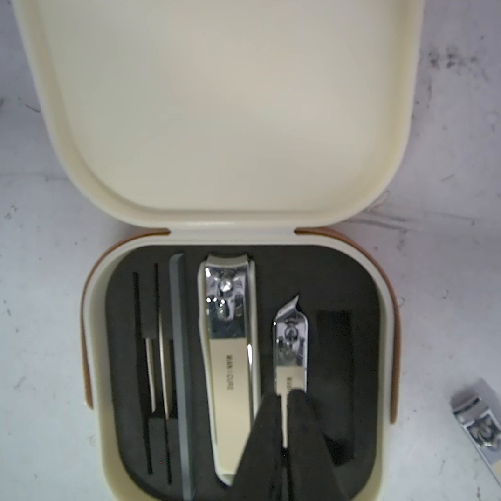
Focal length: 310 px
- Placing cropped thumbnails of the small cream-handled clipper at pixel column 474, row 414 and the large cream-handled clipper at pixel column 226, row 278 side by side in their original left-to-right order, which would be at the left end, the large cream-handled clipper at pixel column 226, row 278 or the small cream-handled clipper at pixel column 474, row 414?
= the large cream-handled clipper
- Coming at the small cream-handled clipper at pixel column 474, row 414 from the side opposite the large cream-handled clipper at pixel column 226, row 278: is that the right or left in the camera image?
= right
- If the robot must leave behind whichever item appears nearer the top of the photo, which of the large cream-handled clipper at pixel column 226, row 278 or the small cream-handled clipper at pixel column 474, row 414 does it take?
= the small cream-handled clipper
